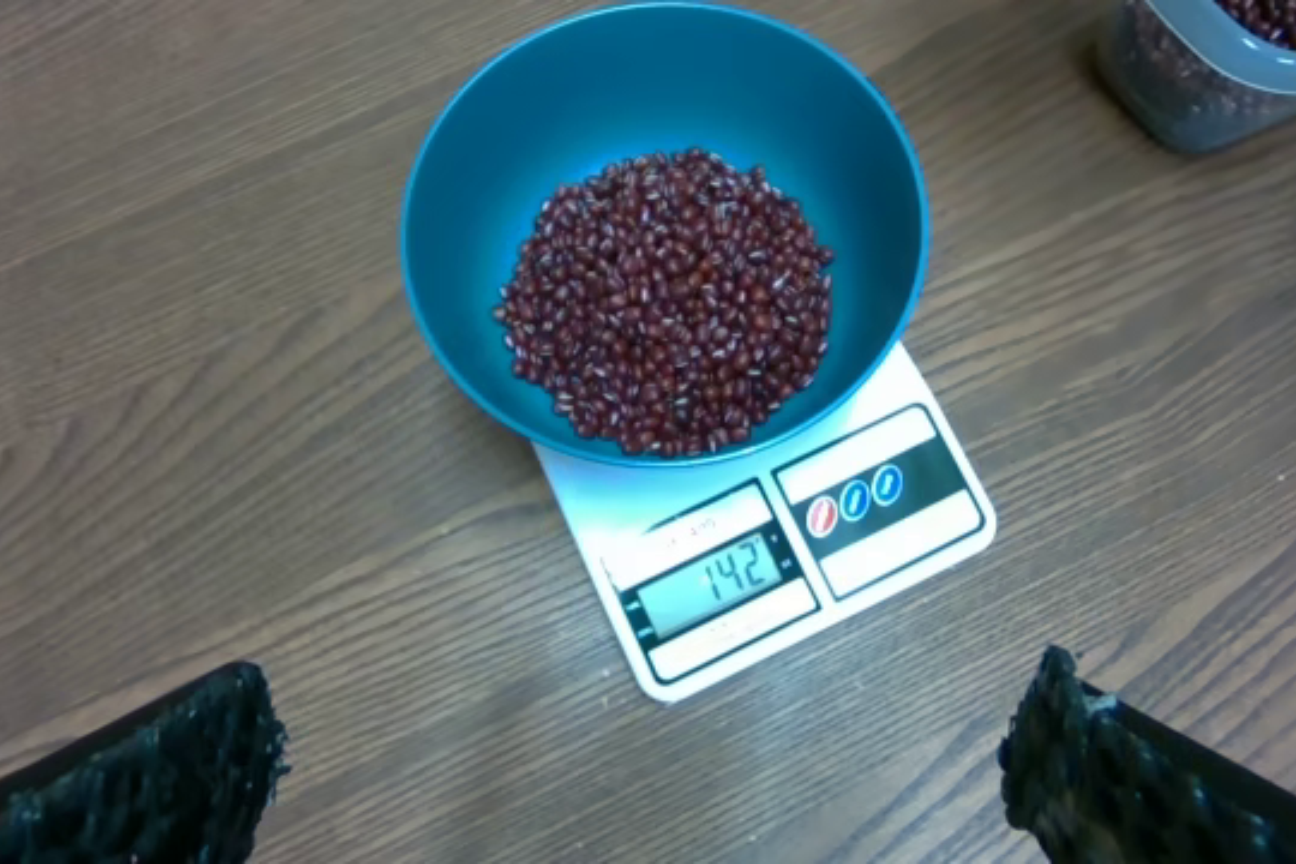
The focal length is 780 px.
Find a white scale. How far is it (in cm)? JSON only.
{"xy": [742, 550], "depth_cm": 29.8}
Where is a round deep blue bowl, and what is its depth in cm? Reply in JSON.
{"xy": [651, 75], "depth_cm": 29.2}
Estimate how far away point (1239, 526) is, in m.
0.31
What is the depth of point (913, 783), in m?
0.29
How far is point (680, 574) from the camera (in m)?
0.30
